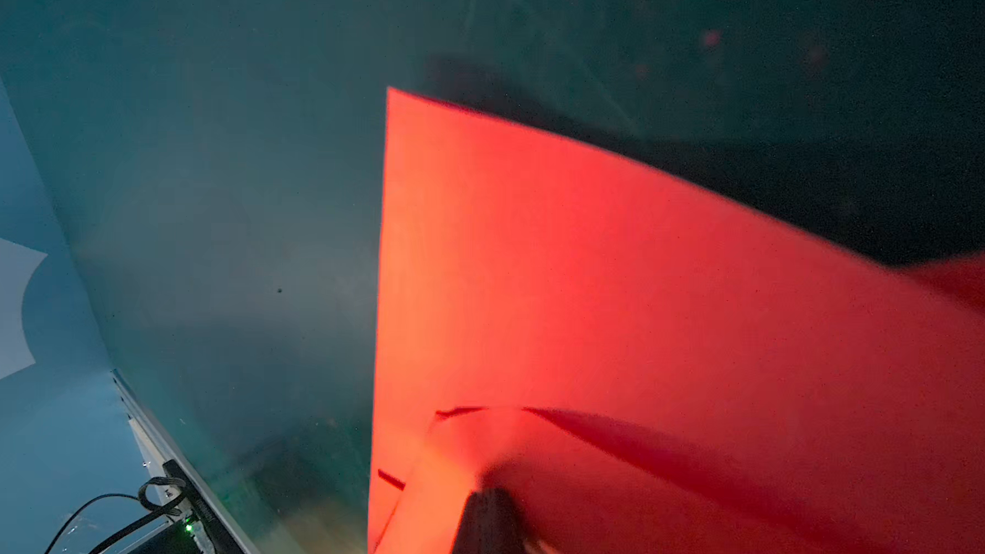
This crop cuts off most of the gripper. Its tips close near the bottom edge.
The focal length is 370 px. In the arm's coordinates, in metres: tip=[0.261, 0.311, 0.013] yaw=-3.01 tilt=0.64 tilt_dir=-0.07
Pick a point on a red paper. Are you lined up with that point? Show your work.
Red paper: pixel (769, 466)
Where the gripper would land, going straight down: (481, 504)
Offset right in the image ≈ 0.052 m
Offset up in the image ≈ 0.041 m
Image right, in the arm's axes = (cos(yaw), sin(yaw)) = (cos(-3.01), sin(-3.01)) = (-0.991, -0.131)
Image up, in the arm's axes = (-sin(yaw), cos(yaw)) = (0.131, -0.991)
Move = offset right · image right + offset up · image up = 0.052 · (-0.991, -0.131) + 0.041 · (0.131, -0.991) = (-0.046, -0.047) m
New position = tip + move = (0.261, 0.311) + (-0.046, -0.047) = (0.215, 0.264) m
Distance to move = √((-0.046)² + (-0.047)²) = 0.066 m
Lined up (within 0.02 m)? 0.066 ≥ 0.02, so no
